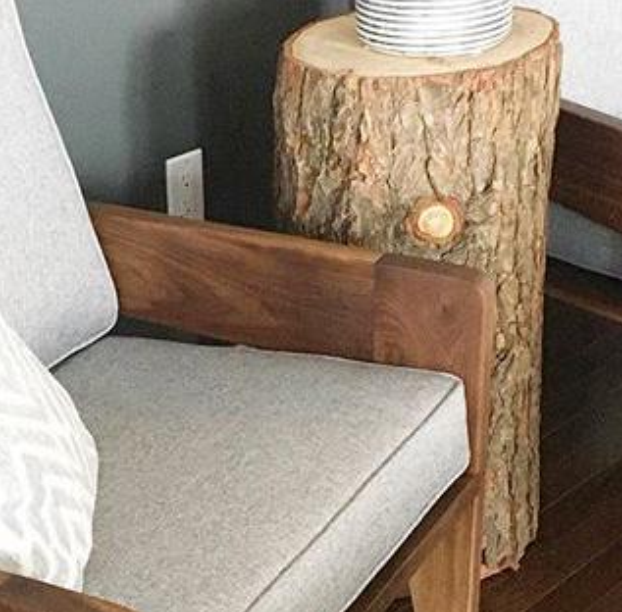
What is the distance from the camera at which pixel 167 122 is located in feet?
7.92

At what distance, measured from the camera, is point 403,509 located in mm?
1702

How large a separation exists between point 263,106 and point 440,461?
933 millimetres

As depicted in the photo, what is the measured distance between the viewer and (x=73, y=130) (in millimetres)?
2275

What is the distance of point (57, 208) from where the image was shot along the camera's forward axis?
183cm

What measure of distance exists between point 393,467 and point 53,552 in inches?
15.3

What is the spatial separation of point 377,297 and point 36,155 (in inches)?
15.3

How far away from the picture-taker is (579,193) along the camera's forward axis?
7.34 ft

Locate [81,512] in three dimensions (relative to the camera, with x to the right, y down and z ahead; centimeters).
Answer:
(-20, 18, 147)

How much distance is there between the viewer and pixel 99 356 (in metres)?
1.90

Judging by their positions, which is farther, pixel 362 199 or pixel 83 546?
pixel 362 199

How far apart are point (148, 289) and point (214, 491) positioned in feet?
1.36

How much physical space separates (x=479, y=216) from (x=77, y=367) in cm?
48

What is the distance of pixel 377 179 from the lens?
195 cm

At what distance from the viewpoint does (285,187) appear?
6.75 feet

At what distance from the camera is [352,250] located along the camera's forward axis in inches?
71.6

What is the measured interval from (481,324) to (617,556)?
0.62m

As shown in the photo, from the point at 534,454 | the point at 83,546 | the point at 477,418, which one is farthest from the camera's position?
the point at 534,454

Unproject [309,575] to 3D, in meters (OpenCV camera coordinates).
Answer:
(0.00, 0.24, 1.53)

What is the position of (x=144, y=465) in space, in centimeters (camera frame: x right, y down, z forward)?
(-16, 15, 165)

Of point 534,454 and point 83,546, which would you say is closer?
point 83,546

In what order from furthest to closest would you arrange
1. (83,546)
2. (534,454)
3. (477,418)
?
(534,454), (477,418), (83,546)

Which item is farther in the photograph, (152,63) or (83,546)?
(152,63)
